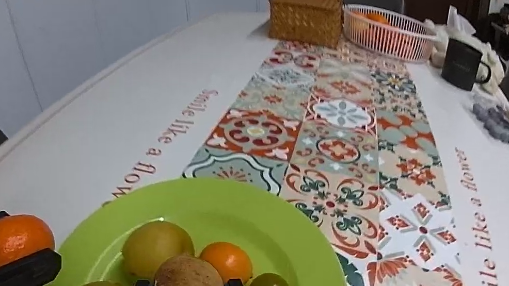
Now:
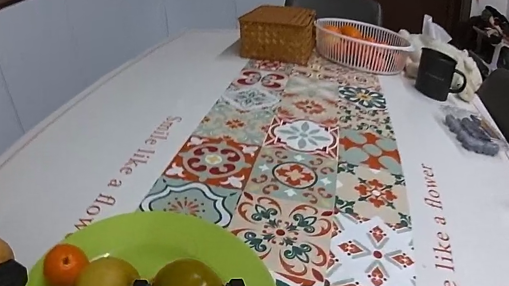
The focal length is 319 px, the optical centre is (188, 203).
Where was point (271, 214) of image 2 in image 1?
[319, 186]
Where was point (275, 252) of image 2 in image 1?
[328, 223]
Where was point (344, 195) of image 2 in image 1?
[387, 172]
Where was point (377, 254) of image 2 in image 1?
[423, 230]
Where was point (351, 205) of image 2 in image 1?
[395, 182]
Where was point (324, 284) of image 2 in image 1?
[377, 257]
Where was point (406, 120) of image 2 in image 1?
[436, 106]
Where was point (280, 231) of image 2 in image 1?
[330, 203]
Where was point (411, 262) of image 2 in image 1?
[453, 239]
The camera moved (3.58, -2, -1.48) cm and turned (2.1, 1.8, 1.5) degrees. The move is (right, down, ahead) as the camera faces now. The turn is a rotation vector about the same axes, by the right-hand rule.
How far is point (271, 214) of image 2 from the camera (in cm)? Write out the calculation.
Match in image 1: (319, 186)
Lens distortion: too large to triangulate
Depth by eye ≈ 31.3 cm
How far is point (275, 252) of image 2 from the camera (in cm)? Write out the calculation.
Match in image 1: (328, 223)
Lens distortion: too large to triangulate
Depth by eye ≈ 27.8 cm
